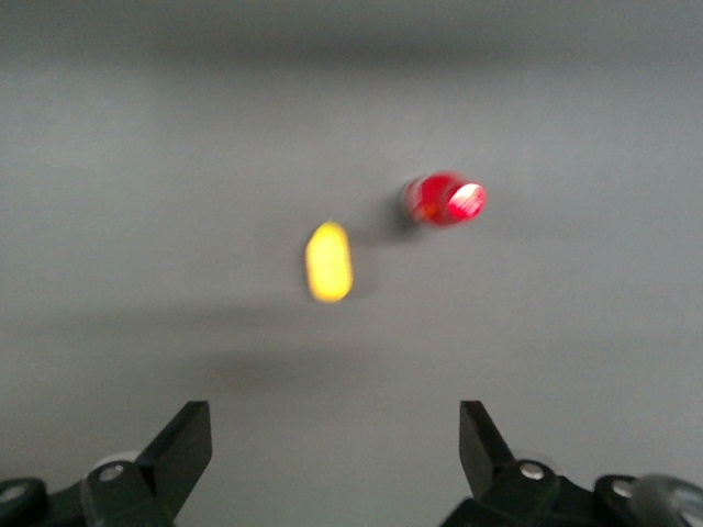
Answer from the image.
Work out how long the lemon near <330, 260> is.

About 9.1 cm.

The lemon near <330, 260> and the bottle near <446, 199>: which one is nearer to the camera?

The bottle, by the look of it.

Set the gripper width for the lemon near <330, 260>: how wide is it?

Around 5.2 cm across.

